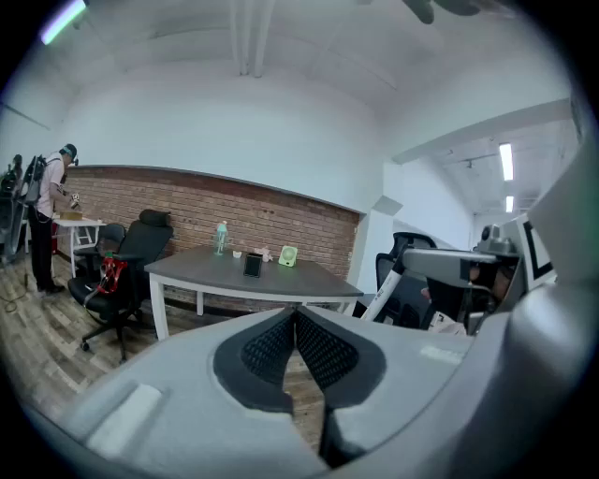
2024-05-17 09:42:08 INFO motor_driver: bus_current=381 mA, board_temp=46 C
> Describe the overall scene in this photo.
A wide-angle view shows a room with white walls, a low brick-patterned section and a wood-look floor, with gripper jaws in the foreground. A dark-topped table with a few small items stands in the middle, with black office chairs on either side. A person wearing a backpack stands at a white table on the far left.
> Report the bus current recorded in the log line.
The recorded bus current is 381 mA.
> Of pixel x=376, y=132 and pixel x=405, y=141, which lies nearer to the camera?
pixel x=405, y=141
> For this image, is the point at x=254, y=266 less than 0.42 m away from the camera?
no
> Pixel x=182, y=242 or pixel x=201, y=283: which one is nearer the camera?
pixel x=201, y=283
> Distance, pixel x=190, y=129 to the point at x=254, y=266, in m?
1.53
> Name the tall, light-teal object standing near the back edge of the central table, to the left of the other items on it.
It looks like a bottle.
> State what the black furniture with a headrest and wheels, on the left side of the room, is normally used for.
Sitting on
